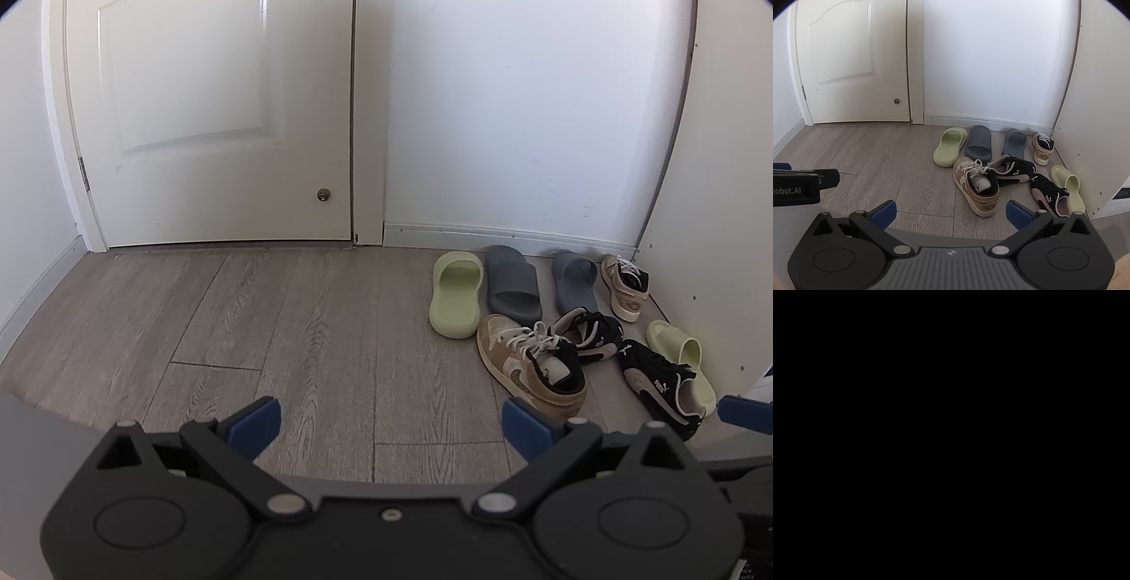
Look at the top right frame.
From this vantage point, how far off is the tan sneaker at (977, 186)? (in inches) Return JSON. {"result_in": 18.6}
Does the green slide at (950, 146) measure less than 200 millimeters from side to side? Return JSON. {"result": true}
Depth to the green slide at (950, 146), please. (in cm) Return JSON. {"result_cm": 69.9}
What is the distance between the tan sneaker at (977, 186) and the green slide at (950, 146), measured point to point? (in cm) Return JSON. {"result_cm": 27.5}
